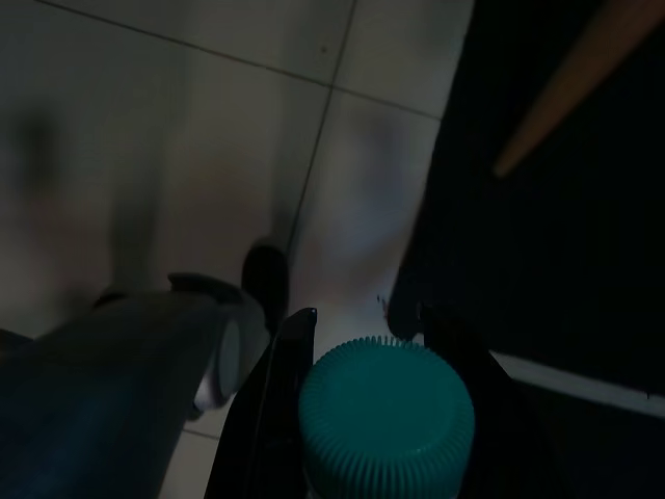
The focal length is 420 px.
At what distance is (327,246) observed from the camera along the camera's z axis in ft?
2.012

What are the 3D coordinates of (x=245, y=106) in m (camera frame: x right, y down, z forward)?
(-0.126, -0.200, 0.609)

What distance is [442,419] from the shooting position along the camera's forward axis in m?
0.065

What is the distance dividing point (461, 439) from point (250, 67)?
63.2 cm

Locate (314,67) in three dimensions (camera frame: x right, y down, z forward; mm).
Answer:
(-27, -259, 612)

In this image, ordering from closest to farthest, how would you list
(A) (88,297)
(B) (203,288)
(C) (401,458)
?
(C) (401,458), (B) (203,288), (A) (88,297)

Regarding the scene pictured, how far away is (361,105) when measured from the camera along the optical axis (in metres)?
0.615

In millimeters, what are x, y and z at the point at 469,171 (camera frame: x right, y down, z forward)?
(198, -107, 610)

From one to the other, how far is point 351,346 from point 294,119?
1.886 feet

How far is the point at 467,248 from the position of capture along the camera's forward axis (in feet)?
1.997

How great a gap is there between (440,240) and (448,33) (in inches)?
12.05

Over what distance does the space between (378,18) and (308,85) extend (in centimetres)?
14.5

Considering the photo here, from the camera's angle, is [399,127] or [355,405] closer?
[355,405]

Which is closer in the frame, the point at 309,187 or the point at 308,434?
the point at 308,434

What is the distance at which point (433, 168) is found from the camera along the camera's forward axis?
612mm

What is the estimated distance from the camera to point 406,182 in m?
0.615

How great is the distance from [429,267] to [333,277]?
141 millimetres

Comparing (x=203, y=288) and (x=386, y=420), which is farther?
(x=203, y=288)

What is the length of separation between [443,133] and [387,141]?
8.2 cm

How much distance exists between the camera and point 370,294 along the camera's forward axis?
614 millimetres

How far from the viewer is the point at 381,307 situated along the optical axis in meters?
0.614

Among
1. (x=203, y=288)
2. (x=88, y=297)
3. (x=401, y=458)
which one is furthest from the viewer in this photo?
(x=88, y=297)

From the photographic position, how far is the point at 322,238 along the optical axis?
0.613m
